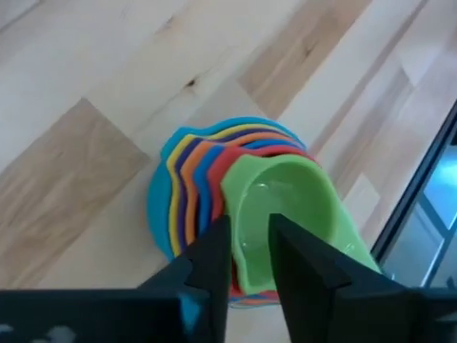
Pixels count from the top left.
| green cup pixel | x=289, y=194 |
